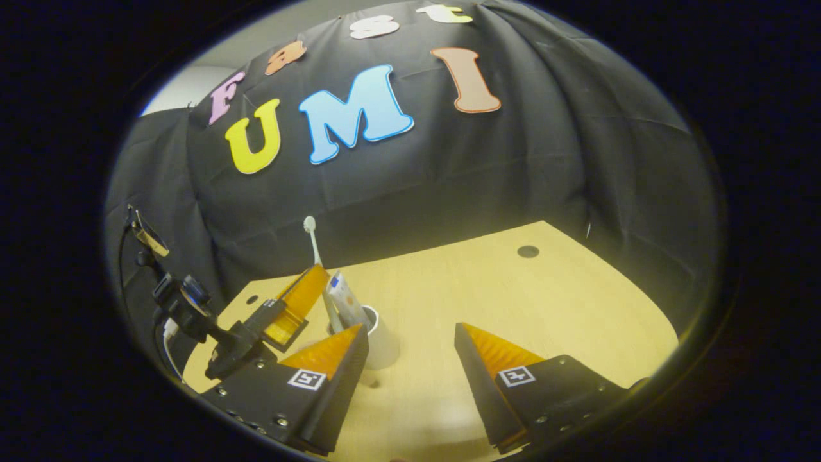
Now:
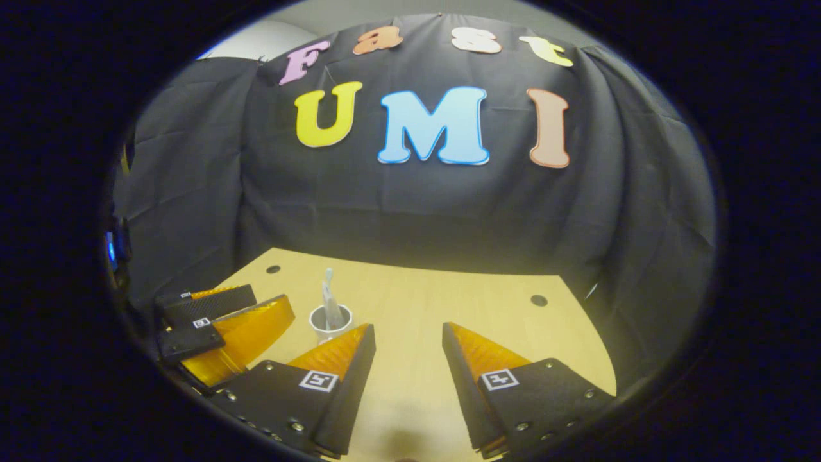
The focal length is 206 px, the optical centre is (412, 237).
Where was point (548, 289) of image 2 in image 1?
[535, 237]
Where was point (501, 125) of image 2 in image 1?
[416, 89]
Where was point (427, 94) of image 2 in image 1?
[338, 87]
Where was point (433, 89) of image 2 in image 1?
[342, 81]
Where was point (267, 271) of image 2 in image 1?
[247, 302]
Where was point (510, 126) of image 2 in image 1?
[425, 86]
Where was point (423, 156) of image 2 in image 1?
[351, 143]
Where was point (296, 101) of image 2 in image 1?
[226, 135]
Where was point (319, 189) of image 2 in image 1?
[269, 210]
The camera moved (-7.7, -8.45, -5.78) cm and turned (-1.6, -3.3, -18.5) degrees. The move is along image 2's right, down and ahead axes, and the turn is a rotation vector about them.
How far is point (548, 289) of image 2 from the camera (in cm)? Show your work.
Match in image 1: (535, 237)
Lens distortion: too large to triangulate
Depth by eye ~ 50.3 cm
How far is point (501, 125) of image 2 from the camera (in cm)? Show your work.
Match in image 1: (416, 89)
Lens distortion: too large to triangulate
Depth by eye ~ 48.7 cm
